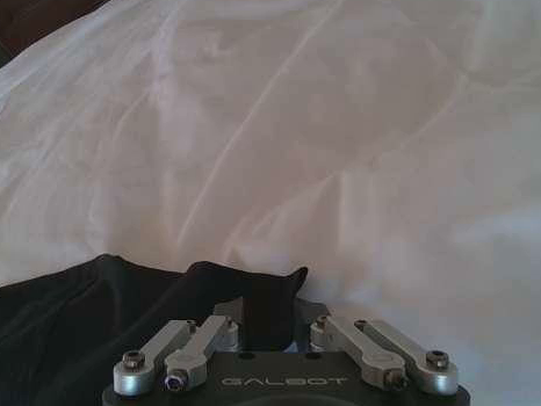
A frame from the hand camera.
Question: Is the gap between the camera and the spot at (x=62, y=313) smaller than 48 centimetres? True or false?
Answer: True

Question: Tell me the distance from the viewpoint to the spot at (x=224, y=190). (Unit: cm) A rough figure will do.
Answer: 33 centimetres.

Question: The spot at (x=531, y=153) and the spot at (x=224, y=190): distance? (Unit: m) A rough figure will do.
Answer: Approximately 0.20 metres.

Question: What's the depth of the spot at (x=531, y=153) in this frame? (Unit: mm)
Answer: Looks like 197 millimetres.

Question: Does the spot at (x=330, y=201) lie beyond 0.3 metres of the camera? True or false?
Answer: False

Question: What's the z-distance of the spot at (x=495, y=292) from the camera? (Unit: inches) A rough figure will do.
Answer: The spot at (x=495, y=292) sits about 7 inches away.

